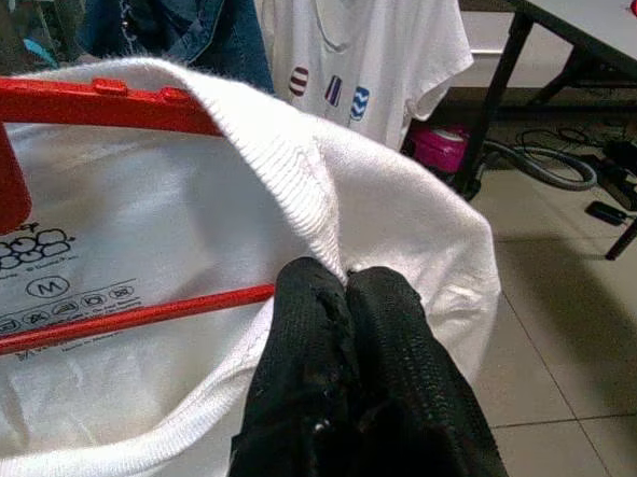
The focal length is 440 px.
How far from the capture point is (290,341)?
0.066 meters

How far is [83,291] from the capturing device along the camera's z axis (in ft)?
0.452

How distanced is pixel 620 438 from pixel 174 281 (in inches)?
40.78

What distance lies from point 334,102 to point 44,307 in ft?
2.198

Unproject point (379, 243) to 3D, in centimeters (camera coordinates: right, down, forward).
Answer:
(1.6, 0.1, 11.4)

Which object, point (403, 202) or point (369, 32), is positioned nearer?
point (403, 202)

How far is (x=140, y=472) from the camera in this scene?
5.10 inches

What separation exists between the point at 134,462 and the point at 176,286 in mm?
54

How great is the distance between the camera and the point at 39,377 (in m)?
0.155

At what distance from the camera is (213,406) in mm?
116

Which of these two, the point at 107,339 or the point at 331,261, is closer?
the point at 331,261

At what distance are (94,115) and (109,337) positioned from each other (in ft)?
0.294

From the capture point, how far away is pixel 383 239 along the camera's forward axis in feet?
0.374

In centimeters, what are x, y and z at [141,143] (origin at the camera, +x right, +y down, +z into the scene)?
(-4.4, -2.4, 10.7)

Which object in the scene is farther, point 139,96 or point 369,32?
point 369,32

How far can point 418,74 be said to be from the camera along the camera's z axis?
633 mm

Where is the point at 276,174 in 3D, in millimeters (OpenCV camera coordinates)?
(-8, -11, 77)

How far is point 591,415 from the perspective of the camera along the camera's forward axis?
2.905 ft

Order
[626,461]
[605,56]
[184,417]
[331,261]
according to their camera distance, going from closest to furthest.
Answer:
[331,261] → [184,417] → [605,56] → [626,461]

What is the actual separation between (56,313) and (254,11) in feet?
1.720

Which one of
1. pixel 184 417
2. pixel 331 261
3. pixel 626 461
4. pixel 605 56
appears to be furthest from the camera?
pixel 626 461

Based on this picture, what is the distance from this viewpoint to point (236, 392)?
0.372ft

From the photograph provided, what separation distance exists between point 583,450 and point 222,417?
3.176ft
